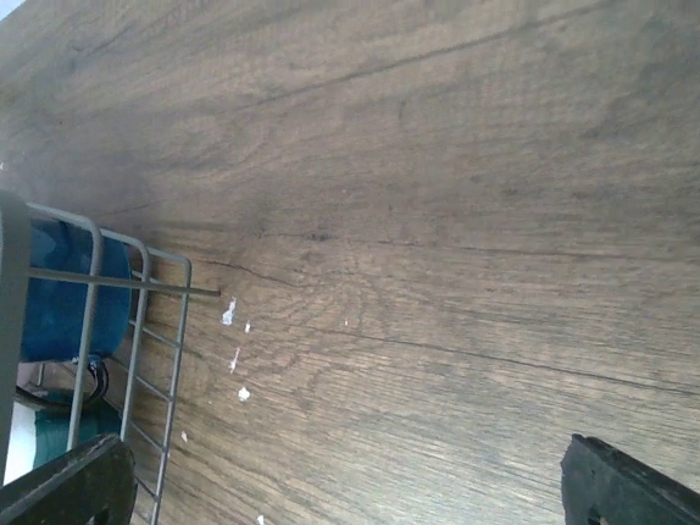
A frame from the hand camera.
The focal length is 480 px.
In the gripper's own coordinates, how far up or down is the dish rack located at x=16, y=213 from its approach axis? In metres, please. 0.025 m up
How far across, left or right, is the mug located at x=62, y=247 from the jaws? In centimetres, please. 16.2 cm to the left
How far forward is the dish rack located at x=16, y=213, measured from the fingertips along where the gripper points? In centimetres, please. Roughly 9.6 cm
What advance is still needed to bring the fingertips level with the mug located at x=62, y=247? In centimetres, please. Roughly 18.1 cm
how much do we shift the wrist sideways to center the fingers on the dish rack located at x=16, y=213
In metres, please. 0.122 m to the left
